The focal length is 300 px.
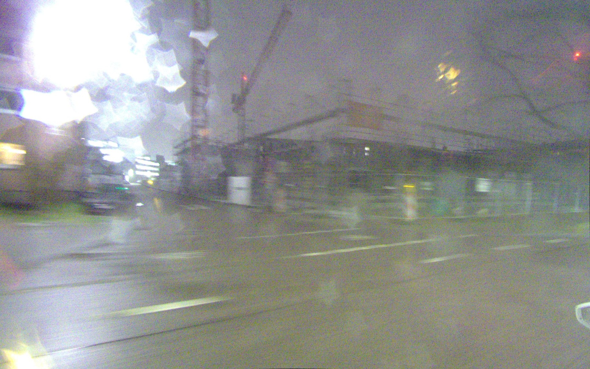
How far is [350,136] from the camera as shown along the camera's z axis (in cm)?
2156

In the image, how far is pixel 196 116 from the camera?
4290 centimetres

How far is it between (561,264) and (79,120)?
2591 cm

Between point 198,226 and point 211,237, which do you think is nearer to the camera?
point 211,237

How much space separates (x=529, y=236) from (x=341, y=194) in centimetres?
1349

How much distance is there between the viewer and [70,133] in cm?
1722

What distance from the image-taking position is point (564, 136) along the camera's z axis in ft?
49.0

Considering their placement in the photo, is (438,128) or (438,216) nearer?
(438,216)

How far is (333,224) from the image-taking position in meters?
11.7

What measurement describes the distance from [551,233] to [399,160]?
1575 cm

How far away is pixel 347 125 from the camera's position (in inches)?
835

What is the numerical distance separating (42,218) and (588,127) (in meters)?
23.7

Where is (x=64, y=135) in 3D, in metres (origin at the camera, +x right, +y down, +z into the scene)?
(-13.17, -2.80, 17.08)

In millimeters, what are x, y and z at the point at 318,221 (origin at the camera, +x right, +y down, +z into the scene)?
(853, 1384, 12424)

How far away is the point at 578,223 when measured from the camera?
13.0m

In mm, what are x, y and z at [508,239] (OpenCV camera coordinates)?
(6227, 1492, 8936)

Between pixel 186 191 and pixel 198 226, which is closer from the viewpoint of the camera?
pixel 198 226

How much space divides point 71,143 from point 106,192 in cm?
418

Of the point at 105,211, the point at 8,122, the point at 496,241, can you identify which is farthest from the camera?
the point at 8,122

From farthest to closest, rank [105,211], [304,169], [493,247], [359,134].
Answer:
[304,169] → [359,134] → [105,211] → [493,247]

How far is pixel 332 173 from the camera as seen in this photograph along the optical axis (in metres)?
26.0

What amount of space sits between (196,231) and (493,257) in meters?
8.07

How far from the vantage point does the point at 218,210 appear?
16.4 m
